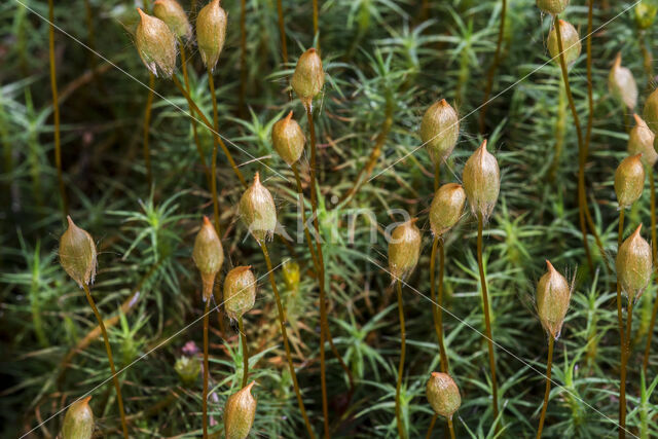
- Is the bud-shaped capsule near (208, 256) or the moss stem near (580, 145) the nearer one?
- The bud-shaped capsule is the nearer one.
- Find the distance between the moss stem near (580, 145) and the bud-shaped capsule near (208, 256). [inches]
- 1.8 in
